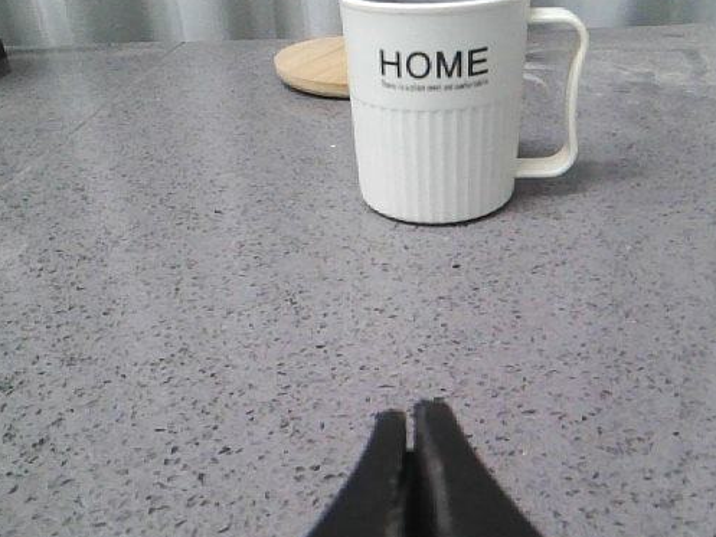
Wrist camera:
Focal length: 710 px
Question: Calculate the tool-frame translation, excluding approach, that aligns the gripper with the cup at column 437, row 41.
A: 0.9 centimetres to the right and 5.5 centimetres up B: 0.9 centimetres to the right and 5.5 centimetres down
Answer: A

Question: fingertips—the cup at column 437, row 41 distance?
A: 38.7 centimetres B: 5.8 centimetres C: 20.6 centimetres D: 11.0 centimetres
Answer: C

